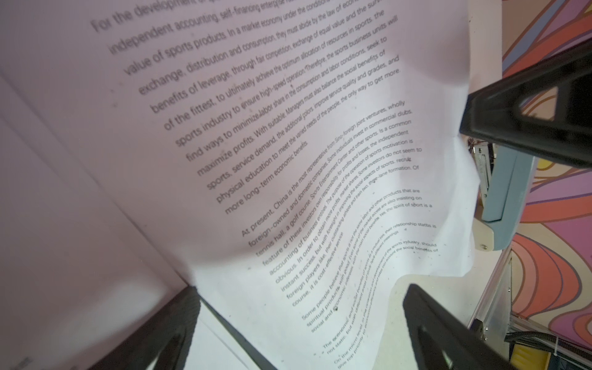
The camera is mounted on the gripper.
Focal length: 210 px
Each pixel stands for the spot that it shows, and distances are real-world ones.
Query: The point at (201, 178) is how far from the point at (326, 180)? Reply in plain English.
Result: Straight-line distance, the point at (326, 180) to the point at (201, 178): 7.4 cm.
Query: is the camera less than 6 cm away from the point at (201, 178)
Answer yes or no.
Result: No
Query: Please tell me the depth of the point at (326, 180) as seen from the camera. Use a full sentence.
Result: Relative to the camera, the point at (326, 180) sits at a depth of 13.3 cm.
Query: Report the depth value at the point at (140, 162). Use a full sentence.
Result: The point at (140, 162) sits 8.1 cm from the camera.
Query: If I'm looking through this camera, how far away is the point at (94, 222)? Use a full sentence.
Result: From the viewpoint of this photo, the point at (94, 222) is 7.6 cm away.
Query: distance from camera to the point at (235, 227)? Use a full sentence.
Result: The distance from the camera to the point at (235, 227) is 10.5 cm.
